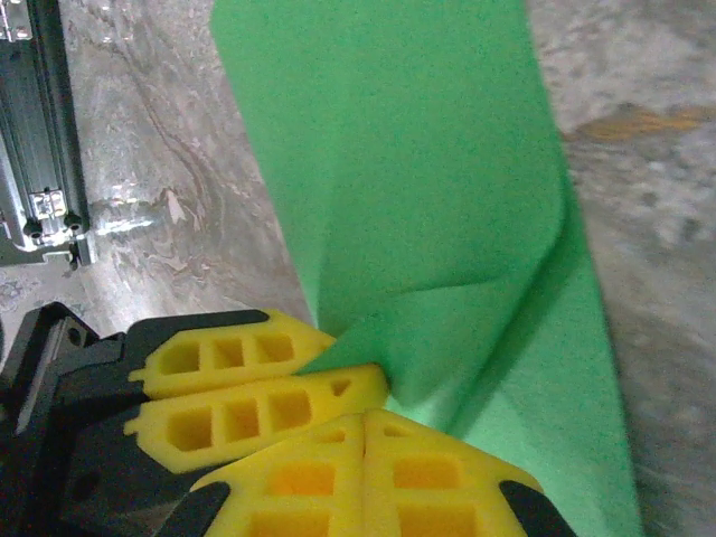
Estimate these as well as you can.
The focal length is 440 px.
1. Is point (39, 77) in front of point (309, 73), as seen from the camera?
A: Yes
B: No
B
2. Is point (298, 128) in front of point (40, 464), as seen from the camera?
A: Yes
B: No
B
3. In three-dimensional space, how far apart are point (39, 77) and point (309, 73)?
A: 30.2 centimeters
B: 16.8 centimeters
A
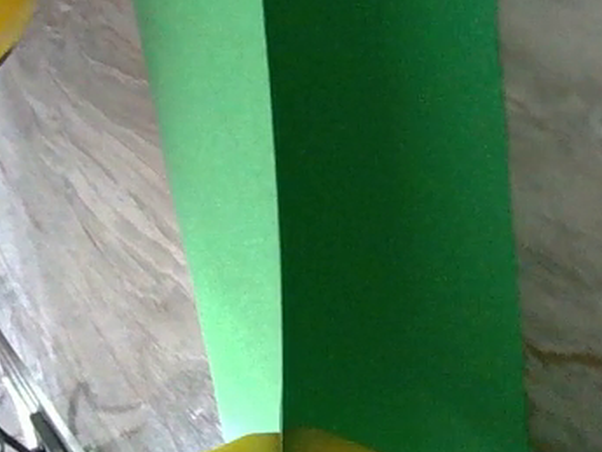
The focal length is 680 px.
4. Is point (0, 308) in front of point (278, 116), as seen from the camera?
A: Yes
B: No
B
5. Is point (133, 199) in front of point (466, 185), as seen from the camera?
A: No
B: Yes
A
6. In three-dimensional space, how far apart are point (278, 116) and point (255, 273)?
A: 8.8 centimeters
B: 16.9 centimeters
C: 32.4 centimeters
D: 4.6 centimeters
D
